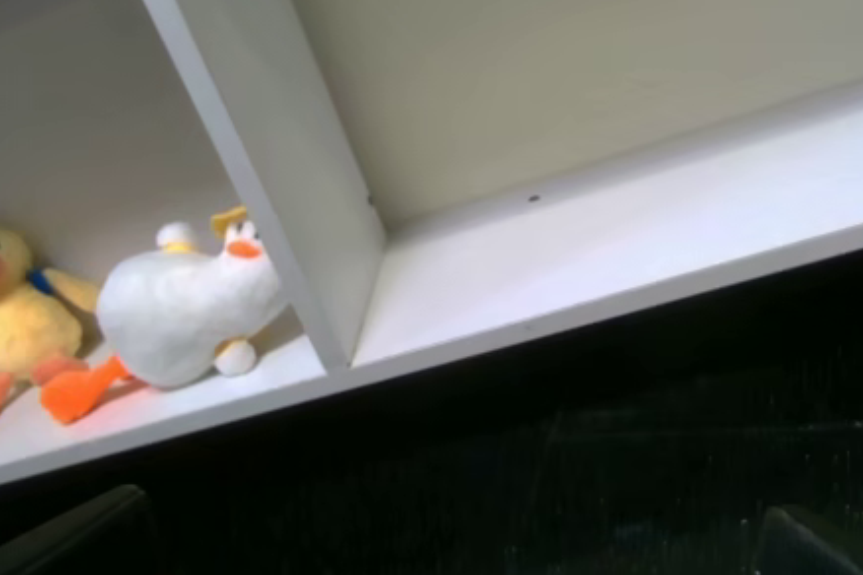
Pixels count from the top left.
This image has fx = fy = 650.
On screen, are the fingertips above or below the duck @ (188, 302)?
below
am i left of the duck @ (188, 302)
nope
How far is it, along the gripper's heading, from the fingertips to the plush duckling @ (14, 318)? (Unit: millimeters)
253
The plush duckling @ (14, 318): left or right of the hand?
left
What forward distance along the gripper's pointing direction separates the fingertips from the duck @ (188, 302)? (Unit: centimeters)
19.4
